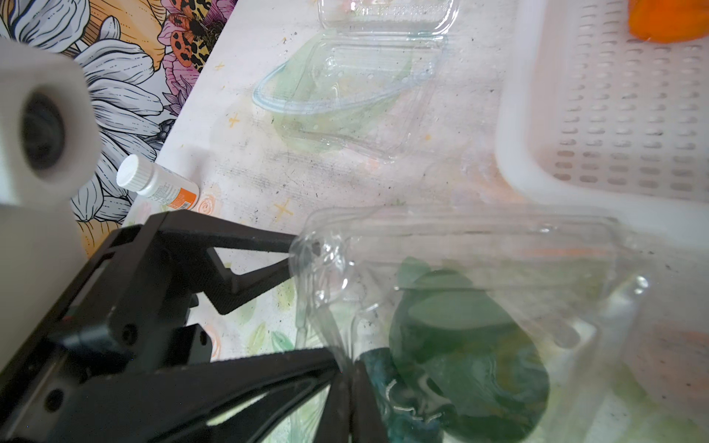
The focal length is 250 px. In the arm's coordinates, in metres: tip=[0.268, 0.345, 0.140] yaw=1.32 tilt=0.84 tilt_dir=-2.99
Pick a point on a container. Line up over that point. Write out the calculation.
Container: pixel (348, 94)
Where the gripper would land: (409, 339)
Offset right in the image ~ -0.058 m
Offset up in the image ~ 0.255 m
Image right, in the arm's axes = (cos(yaw), sin(yaw)) = (cos(1.32), sin(1.32)) = (0.248, 0.969)
Image up, in the arm's axes = (-sin(yaw), cos(yaw)) = (-0.969, 0.248)
Move = offset right * image right + offset up * image up = -0.058 * (0.248, 0.969) + 0.255 * (-0.969, 0.248) = (-0.261, 0.007) m
Goal = tip + move = (0.268, 0.345) + (-0.261, 0.007) = (0.007, 0.352) m
Length of the move = sqrt((-0.261)**2 + 0.007**2) = 0.261 m
Lined up before moving (within 0.02 m)? 0.261 >= 0.02, so no
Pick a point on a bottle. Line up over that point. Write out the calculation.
Bottle: pixel (144, 177)
Where the gripper would land: (409, 339)
Offset right in the image ~ -0.287 m
Offset up in the image ~ 0.159 m
Image right, in the arm's axes = (cos(yaw), sin(yaw)) = (cos(1.32), sin(1.32)) = (0.248, 0.969)
Image up, in the arm's axes = (-sin(yaw), cos(yaw)) = (-0.969, 0.248)
Move = offset right * image right + offset up * image up = -0.287 * (0.248, 0.969) + 0.159 * (-0.969, 0.248) = (-0.225, -0.239) m
Goal = tip + move = (0.268, 0.345) + (-0.225, -0.239) = (0.043, 0.106) m
Length of the move = sqrt((-0.225)**2 + (-0.239)**2) = 0.328 m
Lined up before moving (within 0.02 m)? 0.328 >= 0.02, so no
